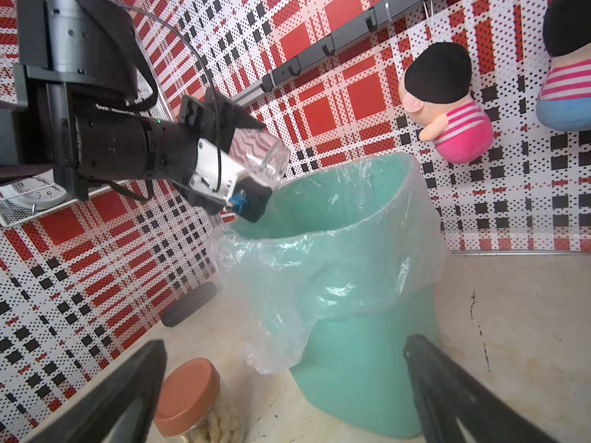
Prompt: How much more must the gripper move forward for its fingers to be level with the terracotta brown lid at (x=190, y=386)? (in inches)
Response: 5.0 in

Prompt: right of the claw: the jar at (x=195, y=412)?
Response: No

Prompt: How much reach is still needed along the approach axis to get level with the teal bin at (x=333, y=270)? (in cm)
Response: 10.2 cm

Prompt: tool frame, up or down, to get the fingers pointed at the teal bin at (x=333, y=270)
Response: Down

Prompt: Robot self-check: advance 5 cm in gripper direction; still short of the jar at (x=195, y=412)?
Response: Yes

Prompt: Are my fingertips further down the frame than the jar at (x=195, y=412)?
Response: No

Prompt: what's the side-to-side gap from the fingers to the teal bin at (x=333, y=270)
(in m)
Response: Right 0.040 m

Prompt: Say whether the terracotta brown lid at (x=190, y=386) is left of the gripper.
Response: Yes

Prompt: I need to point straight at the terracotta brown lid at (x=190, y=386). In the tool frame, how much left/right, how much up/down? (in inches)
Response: Left 4.6 in, then down 8.9 in

